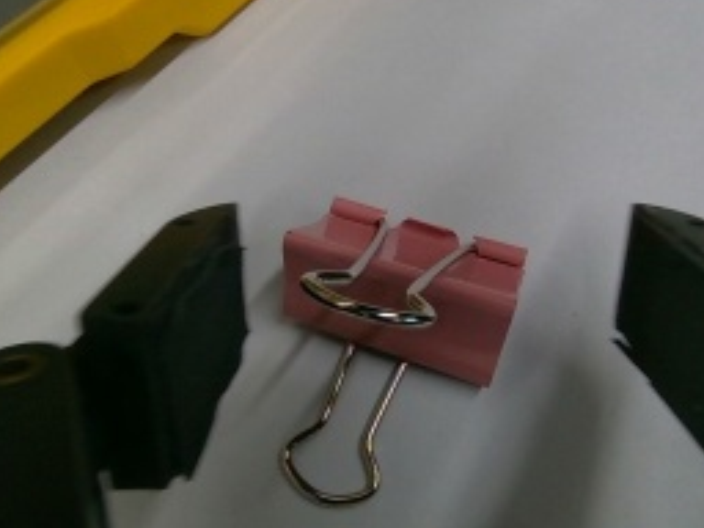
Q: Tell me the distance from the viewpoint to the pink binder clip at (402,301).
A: 4.1 in
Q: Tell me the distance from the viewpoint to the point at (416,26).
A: 6.3 in
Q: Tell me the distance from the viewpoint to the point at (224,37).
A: 6.4 in
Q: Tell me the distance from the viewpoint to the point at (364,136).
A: 5.6 in
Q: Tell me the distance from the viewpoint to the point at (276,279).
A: 5.0 in
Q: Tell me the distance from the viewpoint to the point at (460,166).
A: 5.4 in
